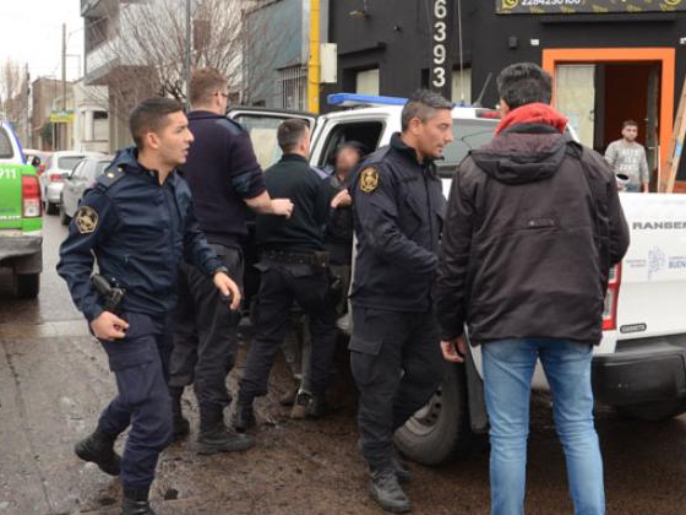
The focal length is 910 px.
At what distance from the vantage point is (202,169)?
15.9 feet

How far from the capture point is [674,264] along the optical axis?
4037 mm

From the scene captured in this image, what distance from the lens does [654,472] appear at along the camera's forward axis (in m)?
4.69

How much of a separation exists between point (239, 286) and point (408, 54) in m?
13.2

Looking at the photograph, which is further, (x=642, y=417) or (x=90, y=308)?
(x=642, y=417)

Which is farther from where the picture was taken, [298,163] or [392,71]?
[392,71]

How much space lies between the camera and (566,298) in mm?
3143

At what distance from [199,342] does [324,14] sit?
647 inches

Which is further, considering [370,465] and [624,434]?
[624,434]

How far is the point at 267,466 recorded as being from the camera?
4680 mm

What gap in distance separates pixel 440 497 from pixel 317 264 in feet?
4.85

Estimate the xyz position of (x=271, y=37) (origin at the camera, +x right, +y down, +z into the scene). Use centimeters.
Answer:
(-184, -566, 2341)

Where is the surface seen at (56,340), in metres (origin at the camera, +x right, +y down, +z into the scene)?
(-2.40, 0.69, 7.64)

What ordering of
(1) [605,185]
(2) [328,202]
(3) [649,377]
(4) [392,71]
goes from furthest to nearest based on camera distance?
(4) [392,71], (2) [328,202], (3) [649,377], (1) [605,185]

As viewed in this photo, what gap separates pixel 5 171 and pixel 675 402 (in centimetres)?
627

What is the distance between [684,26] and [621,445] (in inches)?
449

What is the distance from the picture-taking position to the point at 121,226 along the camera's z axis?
376 centimetres

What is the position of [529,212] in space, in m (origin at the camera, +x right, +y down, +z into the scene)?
(0.65, -0.16, 3.16)

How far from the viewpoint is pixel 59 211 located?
2243 centimetres

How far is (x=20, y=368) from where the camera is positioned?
21.9ft

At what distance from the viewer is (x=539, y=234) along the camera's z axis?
10.3 feet

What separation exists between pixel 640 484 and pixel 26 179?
6430 mm

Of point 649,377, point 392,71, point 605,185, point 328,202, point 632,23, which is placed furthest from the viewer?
point 392,71
